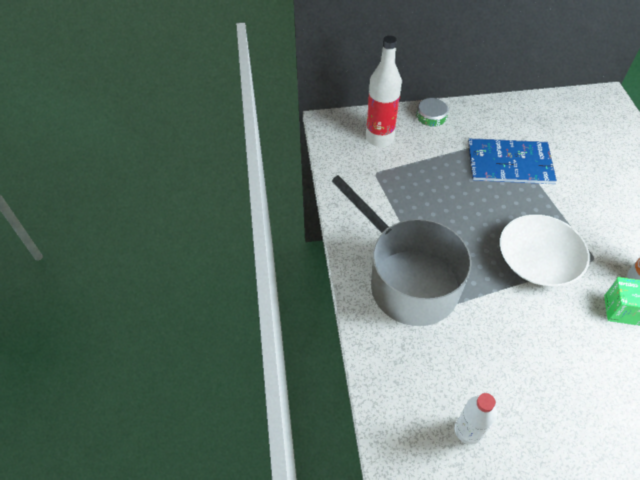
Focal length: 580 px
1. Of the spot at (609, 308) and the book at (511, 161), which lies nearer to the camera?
The closer one is the spot at (609, 308).
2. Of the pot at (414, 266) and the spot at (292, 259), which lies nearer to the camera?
The closer one is the pot at (414, 266).
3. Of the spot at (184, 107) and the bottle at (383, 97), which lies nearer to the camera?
The closer one is the bottle at (383, 97).
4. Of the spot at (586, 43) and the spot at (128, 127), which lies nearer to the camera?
The closer one is the spot at (586, 43).
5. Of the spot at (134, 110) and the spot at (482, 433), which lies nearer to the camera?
The closer one is the spot at (482, 433).
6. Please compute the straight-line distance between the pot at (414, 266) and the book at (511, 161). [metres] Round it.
Somewhere around 0.4 meters.
